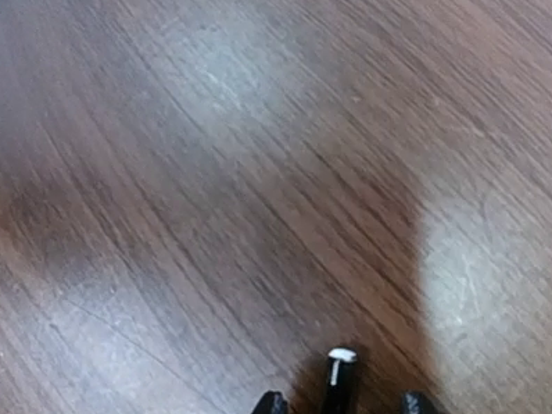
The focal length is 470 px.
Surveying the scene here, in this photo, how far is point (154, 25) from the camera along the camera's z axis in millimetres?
126

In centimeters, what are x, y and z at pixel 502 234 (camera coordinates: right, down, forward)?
(5.0, 0.7, 9.6)

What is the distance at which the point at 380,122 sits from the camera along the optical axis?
0.350 ft

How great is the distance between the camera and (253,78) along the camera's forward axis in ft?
0.38

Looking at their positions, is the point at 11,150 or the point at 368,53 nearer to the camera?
the point at 368,53

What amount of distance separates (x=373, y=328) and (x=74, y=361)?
0.266ft

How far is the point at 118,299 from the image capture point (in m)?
0.12

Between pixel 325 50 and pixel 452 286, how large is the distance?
0.07 m

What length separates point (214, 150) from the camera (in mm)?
116

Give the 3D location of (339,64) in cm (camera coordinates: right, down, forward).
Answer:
(1.5, -3.5, 11.1)

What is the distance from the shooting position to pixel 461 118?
10.2cm

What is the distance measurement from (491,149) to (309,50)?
0.05 metres

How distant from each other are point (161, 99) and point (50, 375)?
84 millimetres

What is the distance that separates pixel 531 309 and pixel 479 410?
2.6 cm

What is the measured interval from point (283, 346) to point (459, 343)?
0.130ft

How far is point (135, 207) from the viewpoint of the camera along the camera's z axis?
4.70 inches

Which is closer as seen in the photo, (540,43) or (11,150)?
(540,43)

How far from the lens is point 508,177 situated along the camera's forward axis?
0.10m

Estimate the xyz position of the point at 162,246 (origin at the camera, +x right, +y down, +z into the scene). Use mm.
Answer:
(-28, 10, 116)

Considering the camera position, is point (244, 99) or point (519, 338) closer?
point (519, 338)

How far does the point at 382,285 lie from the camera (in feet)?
0.33
